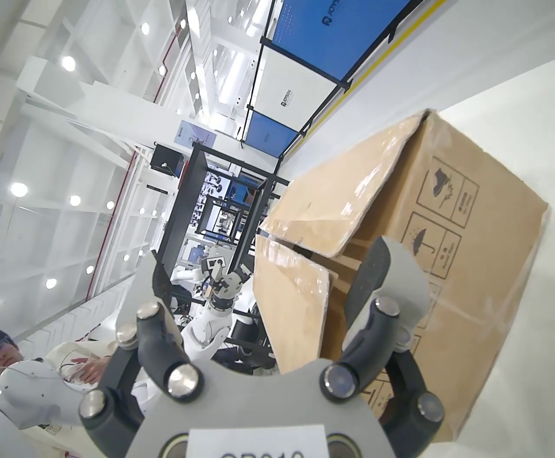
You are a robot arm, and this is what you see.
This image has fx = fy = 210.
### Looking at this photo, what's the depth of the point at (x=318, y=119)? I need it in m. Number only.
3.33

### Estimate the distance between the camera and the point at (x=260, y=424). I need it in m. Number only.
0.05

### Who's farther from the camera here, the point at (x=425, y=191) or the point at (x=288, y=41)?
point at (x=288, y=41)

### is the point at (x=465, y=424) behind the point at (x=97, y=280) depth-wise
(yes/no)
no

